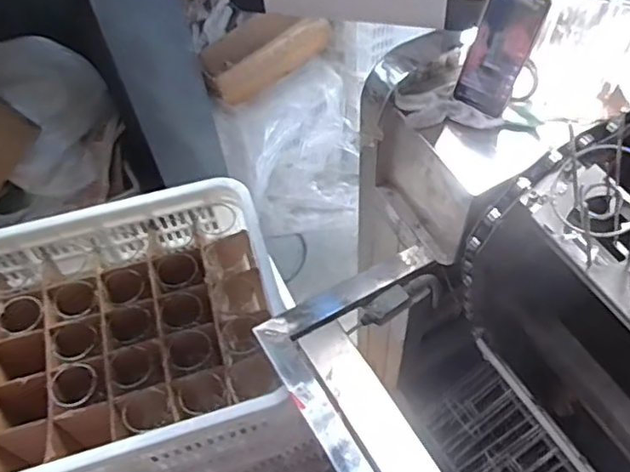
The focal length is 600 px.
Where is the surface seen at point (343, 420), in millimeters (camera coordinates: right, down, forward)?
(38, 238, 750)

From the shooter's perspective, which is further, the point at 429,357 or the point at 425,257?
the point at 429,357

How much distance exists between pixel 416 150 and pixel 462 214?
0.121 metres

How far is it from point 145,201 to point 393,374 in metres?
0.699

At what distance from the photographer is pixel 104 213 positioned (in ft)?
3.429

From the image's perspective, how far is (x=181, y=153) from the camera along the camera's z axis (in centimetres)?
161.9

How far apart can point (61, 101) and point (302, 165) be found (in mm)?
712

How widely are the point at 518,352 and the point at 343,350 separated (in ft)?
2.983

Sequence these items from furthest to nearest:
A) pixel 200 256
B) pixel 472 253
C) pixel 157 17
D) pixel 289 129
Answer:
pixel 289 129 > pixel 157 17 > pixel 200 256 > pixel 472 253

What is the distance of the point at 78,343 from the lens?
96.4cm

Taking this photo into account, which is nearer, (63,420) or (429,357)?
(63,420)

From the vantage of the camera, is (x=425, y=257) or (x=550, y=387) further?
(x=550, y=387)

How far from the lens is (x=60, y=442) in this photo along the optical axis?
864mm

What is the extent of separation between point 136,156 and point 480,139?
4.410ft

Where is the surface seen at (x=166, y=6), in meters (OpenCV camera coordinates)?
(-0.307, -0.479, 1.335)

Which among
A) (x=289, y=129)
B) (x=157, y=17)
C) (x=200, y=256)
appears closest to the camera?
(x=200, y=256)

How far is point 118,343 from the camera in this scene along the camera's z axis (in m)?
0.943

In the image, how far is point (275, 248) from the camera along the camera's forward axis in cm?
208.9

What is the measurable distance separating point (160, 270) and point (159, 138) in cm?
62.4

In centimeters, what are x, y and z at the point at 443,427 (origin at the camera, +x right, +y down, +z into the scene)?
(22.6, 33.8, 101.2)

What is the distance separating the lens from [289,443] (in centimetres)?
111.3

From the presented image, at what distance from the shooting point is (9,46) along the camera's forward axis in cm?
182.1

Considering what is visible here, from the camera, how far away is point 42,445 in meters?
0.868
